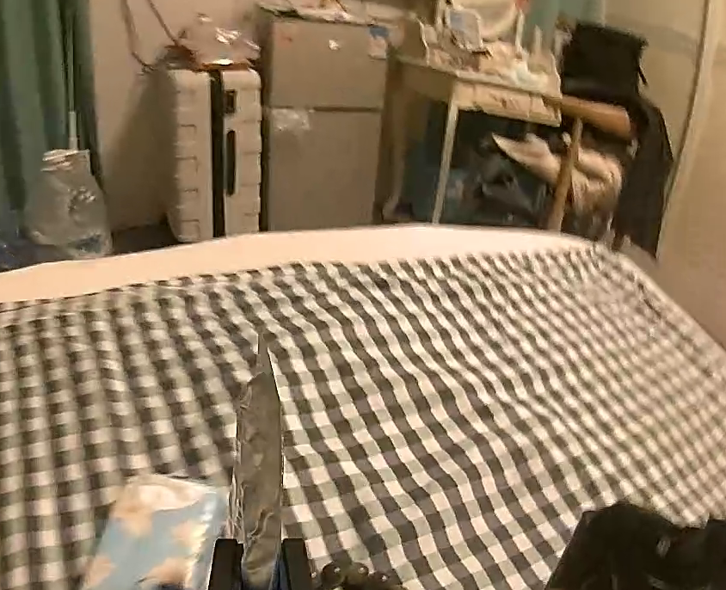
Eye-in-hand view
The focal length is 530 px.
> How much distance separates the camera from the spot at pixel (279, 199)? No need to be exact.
1.7 metres
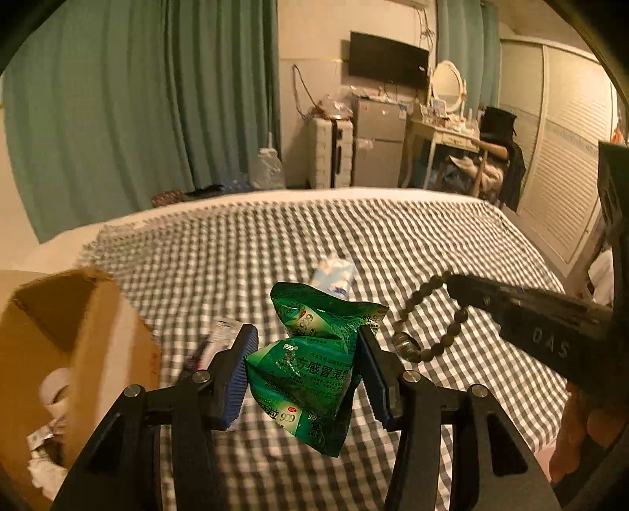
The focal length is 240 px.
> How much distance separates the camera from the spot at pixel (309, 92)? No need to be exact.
1.6 metres
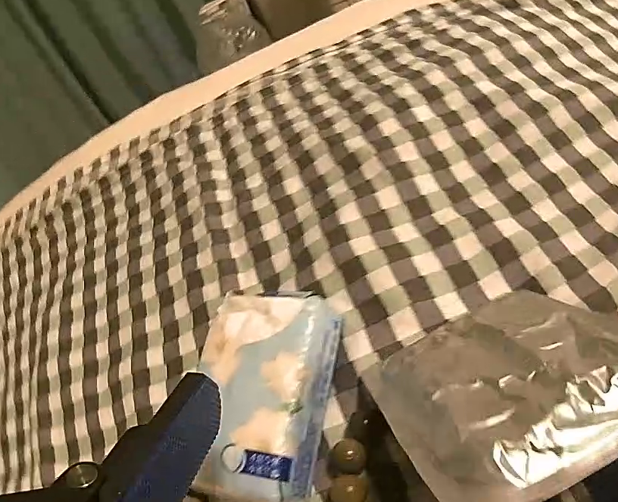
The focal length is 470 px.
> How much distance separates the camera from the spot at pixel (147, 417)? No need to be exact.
0.2 metres
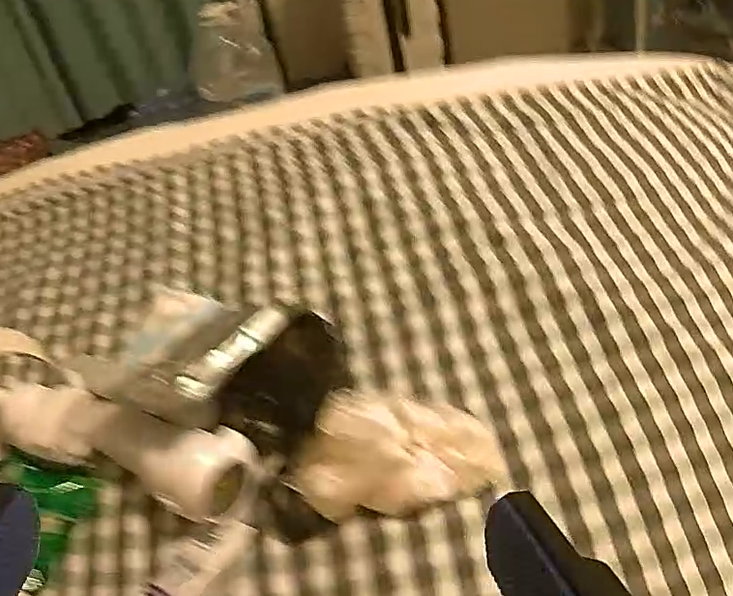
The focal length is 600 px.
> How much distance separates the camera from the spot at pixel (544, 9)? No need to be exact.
1.6 metres
